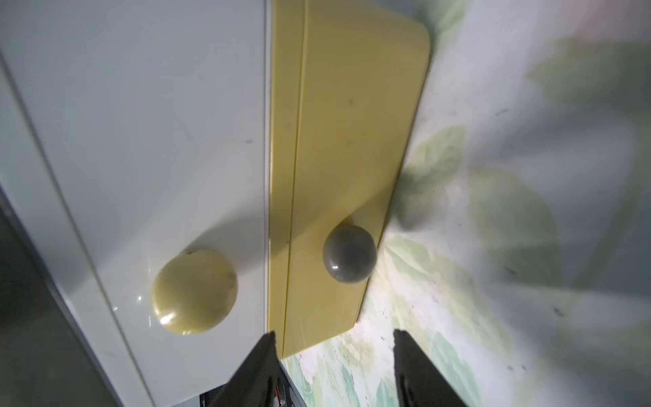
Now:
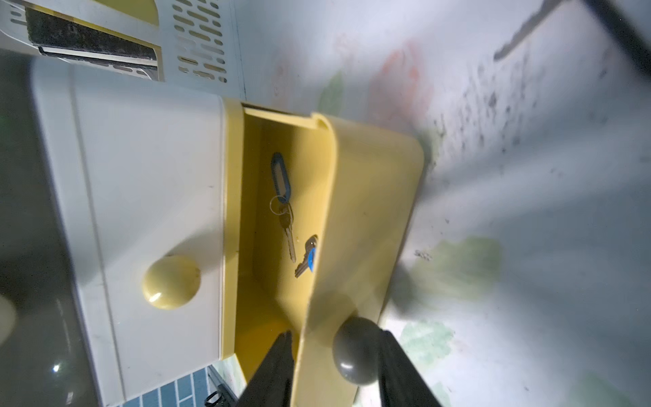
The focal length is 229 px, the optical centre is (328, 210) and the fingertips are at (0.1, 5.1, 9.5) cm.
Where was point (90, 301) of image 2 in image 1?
[86, 312]
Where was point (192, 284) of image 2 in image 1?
[222, 300]
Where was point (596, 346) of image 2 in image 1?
out of view
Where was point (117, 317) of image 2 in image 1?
[130, 330]
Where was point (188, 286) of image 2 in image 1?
[217, 304]
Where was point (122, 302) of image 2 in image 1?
[132, 313]
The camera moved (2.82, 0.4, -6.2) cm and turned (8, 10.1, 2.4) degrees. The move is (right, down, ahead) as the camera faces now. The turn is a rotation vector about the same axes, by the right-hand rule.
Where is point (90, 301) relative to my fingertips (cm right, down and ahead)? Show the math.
Same point in image 1: (86, 312)
Lens distortion: small
Corrected for the turn = (86, 312) rotated by (-8, -10.1, -2.4) degrees = (-46, 403)
Parallax in x = -46 − 90 = -136 px
Pixels from centre = -46 − 328 = -374 px
Depth = (focal length × move right − pixels from centre × move ahead) ÷ parallax = (229 × 2.82 − (-374) × (-6.2)) ÷ (-136) = (645.78 − 2318.8) ÷ (-136) = -1673.02 ÷ (-136) = 12.3 cm
Right of the camera ≈ -12.9 cm
Down from the camera ≈ 4.5 cm
Offset = (right, down, depth) − fingertips = (-12.9, 4.5, 12.3) − (0.1, 5.1, 9.5) = (-13.0, -0.6, 2.8) cm
Between the fingers? no
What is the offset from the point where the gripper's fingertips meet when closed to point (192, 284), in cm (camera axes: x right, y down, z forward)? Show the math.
Same point in image 1: (222, 300)
Lens distortion: small
Corrected for the turn = (222, 300) rotated by (-8, -10.1, -2.4) degrees = (163, 359)
Parallax in y = 359 − 284 = 75 px
Pixels from centre = 359 − 210 = 149 px
Depth = (focal length × move down − pixels from centre × move ahead) ÷ parallax = (229 × 0.4 − 149 × (-6.2)) ÷ 75 = (91.6 − (-923.8)) ÷ 75 = 1015.4 ÷ 75 = 13.5 cm
Right of the camera ≈ -8.1 cm
Down from the camera ≈ 4.1 cm
Offset = (right, down, depth) − fingertips = (-8.1, 4.1, 13.5) − (0.1, 5.1, 9.5) = (-8.2, -1.0, 4.0) cm
Between the fingers? no
